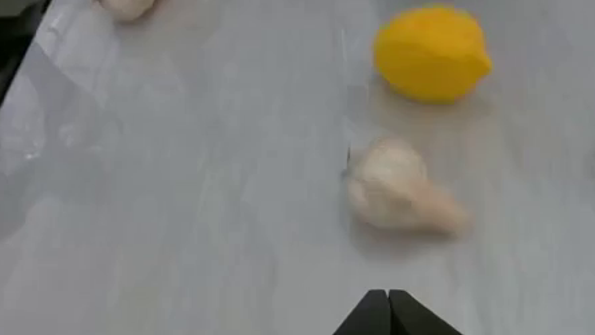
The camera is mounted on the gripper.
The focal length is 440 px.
**Between saying the lemon at (432, 59) is on the photo's right and saying it is on the photo's left, which is the mistake, the first or the second?**
The second

**Which way should I slide the picture under the crop box to centre the lemon at (432, 59), right or left?**
Left

